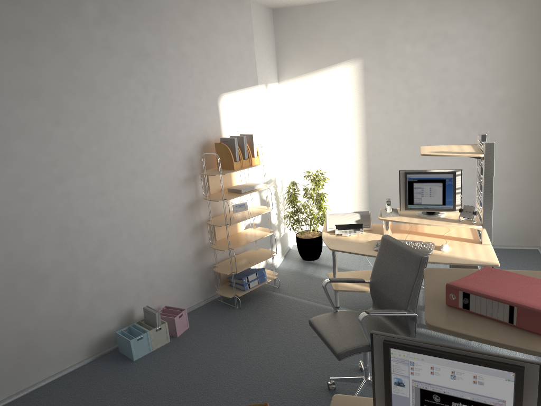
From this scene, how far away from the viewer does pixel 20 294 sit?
356 cm

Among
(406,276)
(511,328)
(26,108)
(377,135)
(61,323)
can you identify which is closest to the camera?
(511,328)

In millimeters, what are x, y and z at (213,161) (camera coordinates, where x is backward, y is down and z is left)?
(-4775, -423, 579)

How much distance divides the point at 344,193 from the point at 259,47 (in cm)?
209

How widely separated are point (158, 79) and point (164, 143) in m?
0.57

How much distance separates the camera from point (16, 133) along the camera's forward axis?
341 cm

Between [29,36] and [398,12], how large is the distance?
3.78 meters

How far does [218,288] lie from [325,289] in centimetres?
182

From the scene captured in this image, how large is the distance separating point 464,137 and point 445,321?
453 cm

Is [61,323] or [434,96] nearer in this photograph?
[61,323]

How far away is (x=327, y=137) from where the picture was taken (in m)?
5.85

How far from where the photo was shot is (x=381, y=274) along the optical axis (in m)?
3.26

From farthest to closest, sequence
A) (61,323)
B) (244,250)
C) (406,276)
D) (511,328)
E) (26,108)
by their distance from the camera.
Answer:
1. (244,250)
2. (61,323)
3. (26,108)
4. (406,276)
5. (511,328)

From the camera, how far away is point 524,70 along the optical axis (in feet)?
16.5

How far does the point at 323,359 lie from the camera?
374 cm

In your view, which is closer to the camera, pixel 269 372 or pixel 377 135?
pixel 269 372

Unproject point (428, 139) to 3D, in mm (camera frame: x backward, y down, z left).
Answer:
(-5506, -742, -1860)

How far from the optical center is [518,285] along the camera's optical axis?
4.63 feet

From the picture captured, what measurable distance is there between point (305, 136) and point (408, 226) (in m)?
2.03

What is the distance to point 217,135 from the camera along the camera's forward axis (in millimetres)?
4768

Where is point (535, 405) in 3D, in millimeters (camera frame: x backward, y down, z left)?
(-1411, 609, -798)

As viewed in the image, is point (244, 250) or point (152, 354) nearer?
point (152, 354)

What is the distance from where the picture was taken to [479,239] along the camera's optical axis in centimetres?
393
